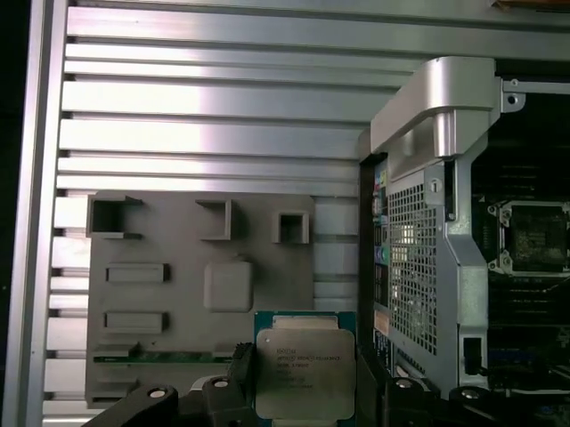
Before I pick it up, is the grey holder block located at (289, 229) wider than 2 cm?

Yep

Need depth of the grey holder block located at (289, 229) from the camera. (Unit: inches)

13 in

